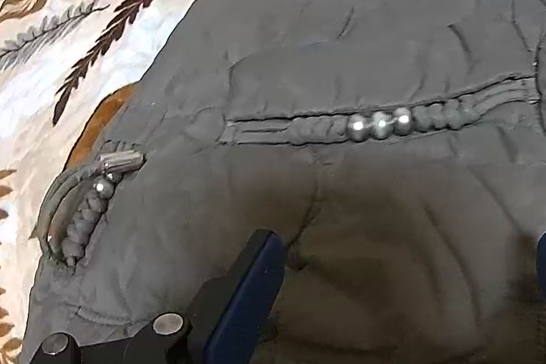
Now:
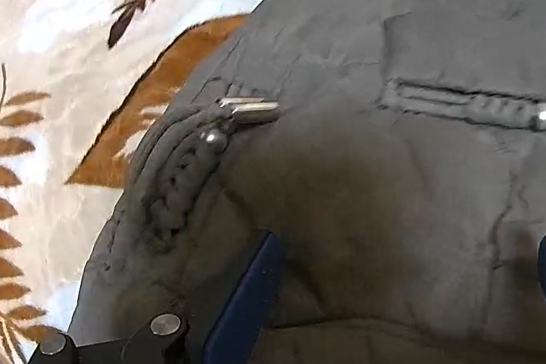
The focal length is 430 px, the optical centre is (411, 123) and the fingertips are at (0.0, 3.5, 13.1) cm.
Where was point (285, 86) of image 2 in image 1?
[153, 138]
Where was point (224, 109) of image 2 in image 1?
[101, 164]
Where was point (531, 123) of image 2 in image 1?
[347, 135]
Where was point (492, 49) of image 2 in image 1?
[313, 73]
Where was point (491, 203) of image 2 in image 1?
[299, 215]
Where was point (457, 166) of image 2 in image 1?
[271, 186]
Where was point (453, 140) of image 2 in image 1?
[271, 164]
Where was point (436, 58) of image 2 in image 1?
[262, 92]
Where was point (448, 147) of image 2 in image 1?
[265, 171]
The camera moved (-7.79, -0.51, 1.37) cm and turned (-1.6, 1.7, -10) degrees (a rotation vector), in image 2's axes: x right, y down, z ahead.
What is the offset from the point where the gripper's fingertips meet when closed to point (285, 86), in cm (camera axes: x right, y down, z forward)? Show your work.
In image 1: (153, 138)
Lens distortion: too large to triangulate
Depth ≈ 15.7 cm
Right of the camera = (x − centre x) × depth / focal length = (285 − 411) × 15.7 / 430 = -4.6 cm
Down from the camera = (y − centre y) × depth / focal length = (86 − 123) × 15.7 / 430 = -1.4 cm
From the fingertips = (right, down, depth) − fingertips = (-4.6, -1.4, 15.7) − (0.0, 3.5, 13.1) = (-4.6, -4.9, 2.6) cm
Is that point where the fingertips would close? no
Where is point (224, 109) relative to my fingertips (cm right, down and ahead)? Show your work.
In image 1: (101, 164)
Lens distortion: too large to triangulate
Depth ≈ 14.1 cm
Right of the camera ≈ -6.6 cm
Down from the camera ≈ -0.5 cm
From the fingertips = (right, down, depth) − fingertips = (-6.6, -0.5, 14.1) − (0.0, 3.5, 13.1) = (-6.6, -4.0, 1.0) cm
Is that point where the fingertips would close? no
